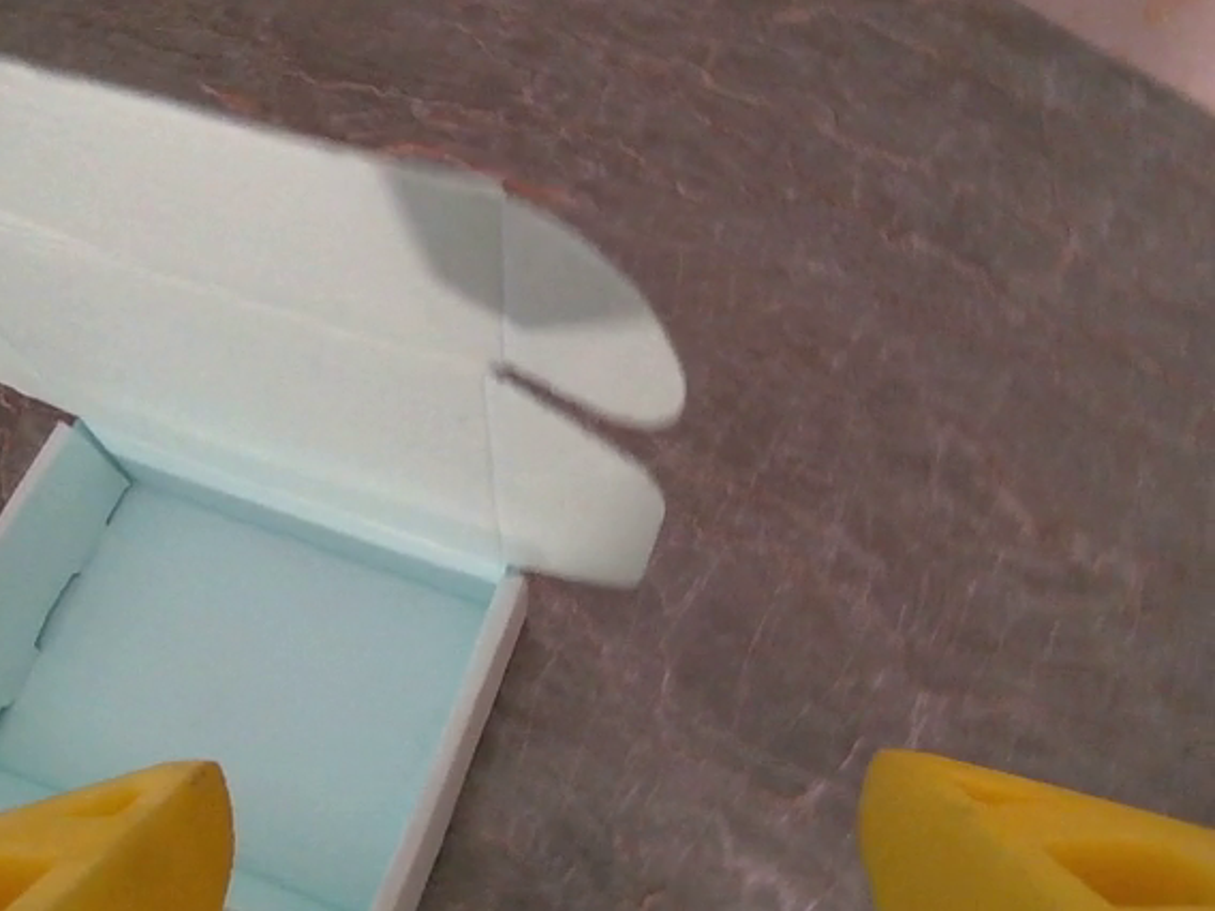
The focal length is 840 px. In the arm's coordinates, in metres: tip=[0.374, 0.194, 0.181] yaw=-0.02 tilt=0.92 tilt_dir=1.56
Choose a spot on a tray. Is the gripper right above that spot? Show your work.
Tray: pixel (255, 683)
Spot straight below the gripper: (551, 860)
Offset right in the image ~ -0.092 m
Offset up in the image ~ 0.051 m
Image right, in the arm's axes = (cos(yaw), sin(yaw)) = (cos(-0.02), sin(-0.02)) = (1.000, -0.020)
Image up, in the arm's axes = (-sin(yaw), cos(yaw)) = (0.020, 1.000)
Move = offset right * image right + offset up * image up = -0.092 * (1.000, -0.020) + 0.051 * (0.020, 1.000) = (-0.091, 0.053) m
Goal = tip + move = (0.374, 0.194) + (-0.091, 0.053) = (0.283, 0.247) m
Distance to move = sqrt((-0.091)**2 + 0.053**2) = 0.105 m
Lined up (within 0.02 m)? 0.105 >= 0.02, so no
